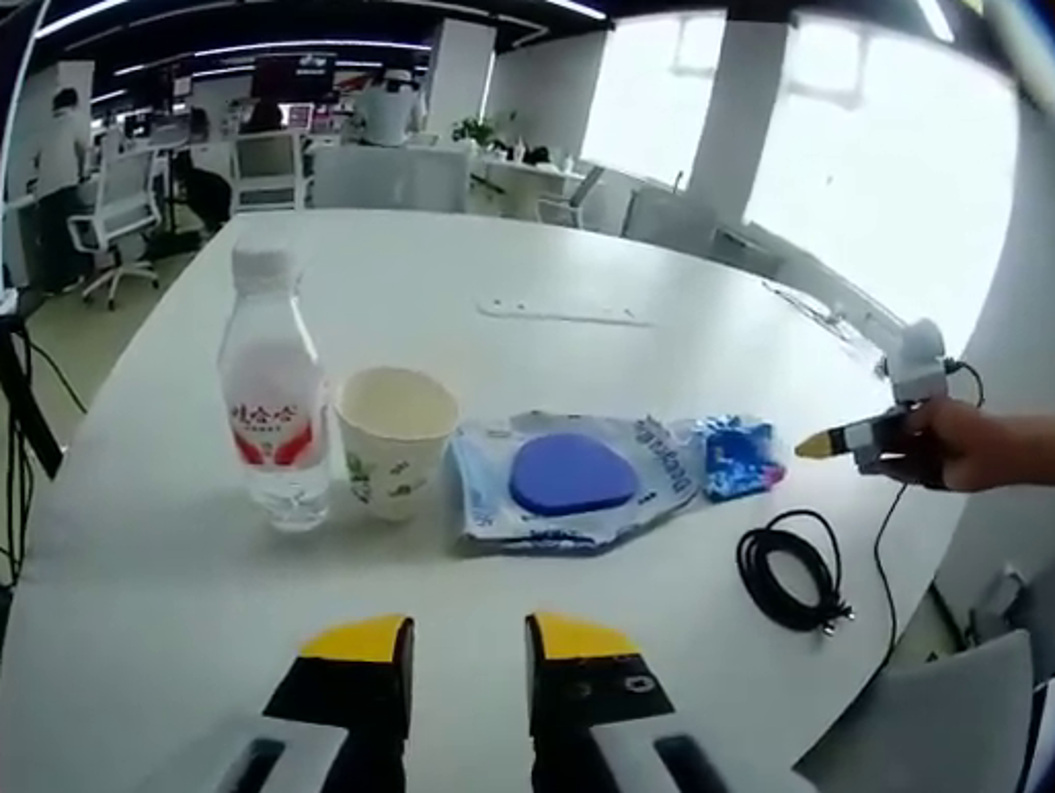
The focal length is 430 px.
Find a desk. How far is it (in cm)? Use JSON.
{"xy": [479, 617], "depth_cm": 23.6}
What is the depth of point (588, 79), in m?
3.56
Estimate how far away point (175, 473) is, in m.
0.27
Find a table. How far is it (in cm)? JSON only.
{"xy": [417, 596], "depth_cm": 24.0}
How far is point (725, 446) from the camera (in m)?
0.37
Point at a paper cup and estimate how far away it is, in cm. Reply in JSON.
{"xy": [393, 440], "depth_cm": 22.7}
